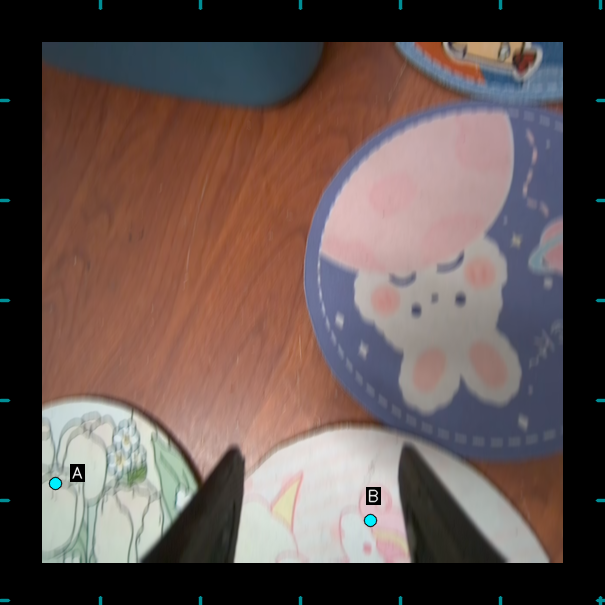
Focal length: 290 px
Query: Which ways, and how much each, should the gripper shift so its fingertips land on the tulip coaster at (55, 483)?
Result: Left: 160 millimetres, down: 82 millimetres and forward: 45 millimetres
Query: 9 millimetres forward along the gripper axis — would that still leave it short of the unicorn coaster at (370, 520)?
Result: Yep
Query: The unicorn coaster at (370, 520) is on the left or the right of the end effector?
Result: Right
